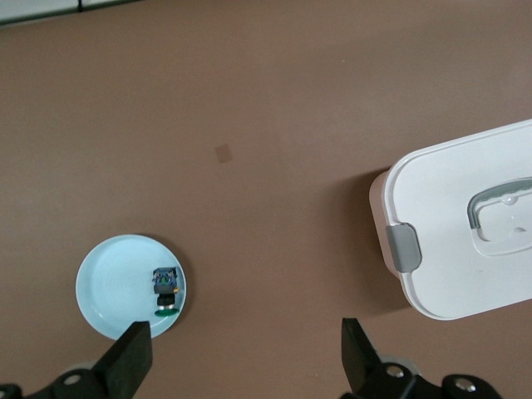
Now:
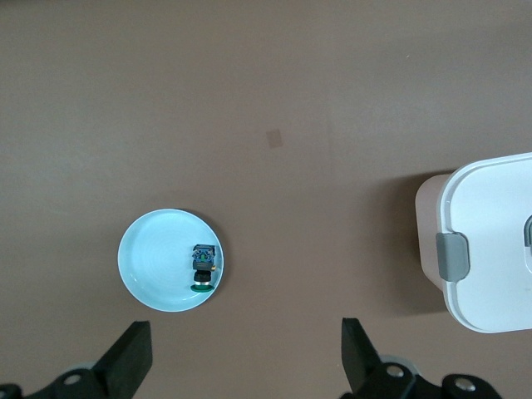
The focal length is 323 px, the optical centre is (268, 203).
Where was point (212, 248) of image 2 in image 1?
[172, 269]
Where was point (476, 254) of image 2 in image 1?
[426, 242]
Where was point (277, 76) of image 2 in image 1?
[218, 93]
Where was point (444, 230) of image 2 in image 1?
[392, 222]
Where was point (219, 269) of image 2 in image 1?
[182, 291]
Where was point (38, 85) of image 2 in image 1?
out of view
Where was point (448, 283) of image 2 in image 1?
[403, 275]
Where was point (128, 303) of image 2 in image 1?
[92, 339]
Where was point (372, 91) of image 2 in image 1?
[313, 97]
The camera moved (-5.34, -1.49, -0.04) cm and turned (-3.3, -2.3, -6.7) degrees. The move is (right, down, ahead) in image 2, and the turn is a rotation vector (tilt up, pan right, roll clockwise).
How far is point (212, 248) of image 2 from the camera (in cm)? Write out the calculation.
Same point in image 1: (172, 269)
Lens distortion: small
Without the rotation = (172, 269) rotated by (3.3, 2.3, 6.7) degrees = (181, 239)
Shift in x = 181 − 212 = -31 px
Pixels from centre = 181 − 268 = -87 px
Depth = (focal length × move right − pixels from centre × move ahead) ÷ shift = (323 × (-5.34) − (-87) × (-0.04)) ÷ (-31) = (-1724.82 − 3.48) ÷ (-31) = -1728.3 ÷ (-31) = 55.8 cm
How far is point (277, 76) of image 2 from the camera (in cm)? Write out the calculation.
Same point in image 1: (218, 93)
Lens distortion: small
Without the rotation = (218, 93) rotated by (3.3, 2.3, 6.7) degrees = (245, 68)
Shift in x = 245 − 277 = -32 px
Pixels from centre = 245 − 268 = -23 px
Depth = (focal length × move right − pixels from centre × move ahead) ÷ shift = (323 × (-5.34) − (-23) × (-0.04)) ÷ (-32) = (-1724.82 − 0.92) ÷ (-32) = -1725.74 ÷ (-32) = 53.9 cm
